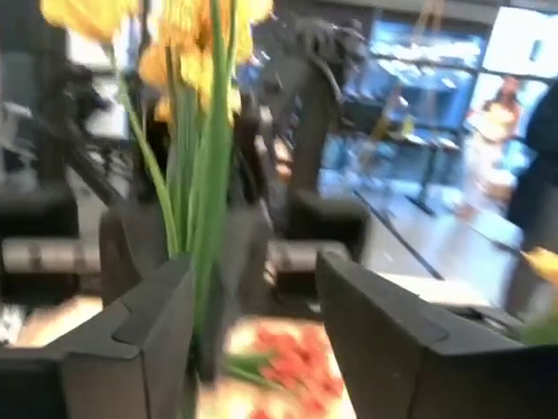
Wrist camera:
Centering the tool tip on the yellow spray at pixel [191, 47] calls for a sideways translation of 2.4cm left.
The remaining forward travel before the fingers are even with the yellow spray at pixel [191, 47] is 4.7cm.
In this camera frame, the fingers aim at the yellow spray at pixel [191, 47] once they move up.
